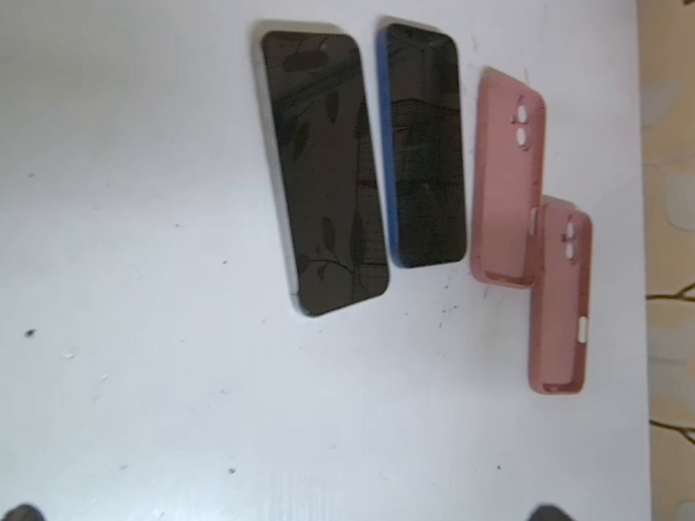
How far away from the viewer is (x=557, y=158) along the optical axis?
18.05 inches

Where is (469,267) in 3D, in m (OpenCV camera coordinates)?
(0.087, 0.005, 0.372)

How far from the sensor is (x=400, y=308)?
323mm

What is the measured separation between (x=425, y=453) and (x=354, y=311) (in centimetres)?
11.1

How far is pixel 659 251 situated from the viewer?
627 mm

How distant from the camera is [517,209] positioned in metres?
0.407

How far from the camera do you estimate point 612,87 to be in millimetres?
532

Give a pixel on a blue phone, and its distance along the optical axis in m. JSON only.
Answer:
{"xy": [423, 147], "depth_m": 0.329}

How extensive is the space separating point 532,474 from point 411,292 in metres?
0.199

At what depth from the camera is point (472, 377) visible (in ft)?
1.213

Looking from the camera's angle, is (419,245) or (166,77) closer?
(166,77)

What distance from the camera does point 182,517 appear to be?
22.3 centimetres

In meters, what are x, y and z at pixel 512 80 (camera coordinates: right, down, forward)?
(0.128, -0.134, 0.405)

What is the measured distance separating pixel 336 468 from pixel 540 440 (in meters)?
0.218

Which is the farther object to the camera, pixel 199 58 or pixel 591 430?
pixel 591 430

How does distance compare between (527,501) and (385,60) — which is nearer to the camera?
(385,60)

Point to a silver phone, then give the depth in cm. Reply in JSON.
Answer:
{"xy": [322, 170], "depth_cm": 27.3}

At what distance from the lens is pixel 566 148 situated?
1.537 ft

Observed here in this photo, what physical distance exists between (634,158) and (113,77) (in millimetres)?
541
